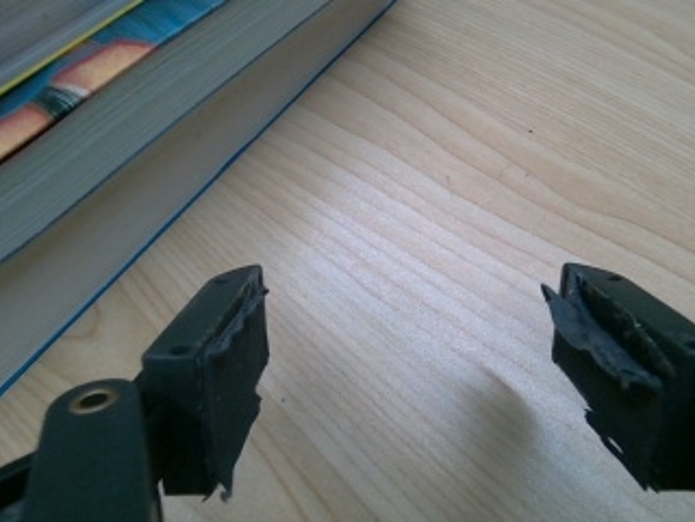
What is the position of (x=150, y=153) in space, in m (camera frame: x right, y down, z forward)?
(-0.048, -0.026, 0.117)

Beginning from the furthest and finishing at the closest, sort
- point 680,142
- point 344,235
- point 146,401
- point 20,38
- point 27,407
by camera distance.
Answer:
point 680,142 > point 344,235 > point 27,407 > point 20,38 > point 146,401

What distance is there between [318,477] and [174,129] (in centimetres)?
9.1

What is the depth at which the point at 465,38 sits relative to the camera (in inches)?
7.61

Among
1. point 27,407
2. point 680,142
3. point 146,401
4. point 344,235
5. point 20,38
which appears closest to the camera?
point 146,401

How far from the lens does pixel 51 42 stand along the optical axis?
0.10 meters

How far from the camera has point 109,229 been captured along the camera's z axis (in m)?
0.12

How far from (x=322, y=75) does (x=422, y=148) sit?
0.05 meters

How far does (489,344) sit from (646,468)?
0.06m

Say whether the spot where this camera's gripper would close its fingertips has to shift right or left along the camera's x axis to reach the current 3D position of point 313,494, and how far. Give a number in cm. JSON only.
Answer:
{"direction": "left", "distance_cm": 2.2}

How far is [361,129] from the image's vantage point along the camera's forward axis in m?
0.16

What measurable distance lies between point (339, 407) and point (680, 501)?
0.232ft

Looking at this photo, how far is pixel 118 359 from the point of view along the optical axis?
118 millimetres

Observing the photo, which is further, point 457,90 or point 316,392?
point 457,90

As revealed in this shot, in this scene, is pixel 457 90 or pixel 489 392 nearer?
pixel 489 392

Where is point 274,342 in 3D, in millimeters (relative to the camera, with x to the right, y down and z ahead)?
(-18, 21, 120)

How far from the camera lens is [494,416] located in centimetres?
11.0

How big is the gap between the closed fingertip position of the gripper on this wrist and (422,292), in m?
0.02

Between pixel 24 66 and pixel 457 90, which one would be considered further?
pixel 457 90

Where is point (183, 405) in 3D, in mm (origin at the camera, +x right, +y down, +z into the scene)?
(-22, 20, 65)

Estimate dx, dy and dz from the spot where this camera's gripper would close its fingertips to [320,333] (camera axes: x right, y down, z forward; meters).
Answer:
(-0.021, 0.012, 0.010)

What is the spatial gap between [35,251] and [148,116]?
0.04 meters

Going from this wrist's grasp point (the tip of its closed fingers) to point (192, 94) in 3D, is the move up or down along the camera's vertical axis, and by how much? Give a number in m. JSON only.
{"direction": "up", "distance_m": 0.047}

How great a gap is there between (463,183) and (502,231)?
0.02m

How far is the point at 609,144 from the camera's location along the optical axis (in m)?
0.16

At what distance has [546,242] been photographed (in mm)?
138

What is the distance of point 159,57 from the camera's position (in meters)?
0.10
